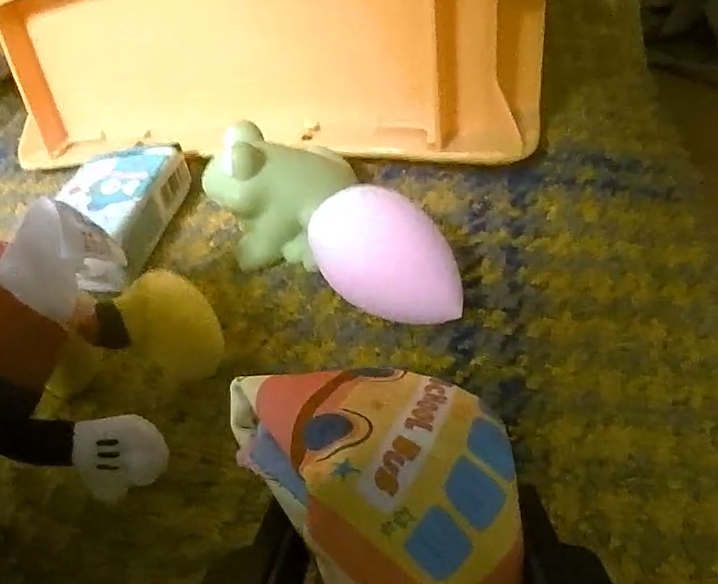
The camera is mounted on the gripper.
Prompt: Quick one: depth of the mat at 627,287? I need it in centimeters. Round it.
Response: 18 centimeters.

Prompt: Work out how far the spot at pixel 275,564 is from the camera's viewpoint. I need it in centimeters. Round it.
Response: 8 centimeters.

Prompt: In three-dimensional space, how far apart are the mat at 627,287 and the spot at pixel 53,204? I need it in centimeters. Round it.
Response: 18 centimeters.

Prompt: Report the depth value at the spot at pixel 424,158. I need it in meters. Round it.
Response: 0.23 meters.

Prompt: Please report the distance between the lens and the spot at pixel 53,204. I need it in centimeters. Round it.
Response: 13 centimeters.

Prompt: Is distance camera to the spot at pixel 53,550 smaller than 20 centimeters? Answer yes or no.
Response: Yes.

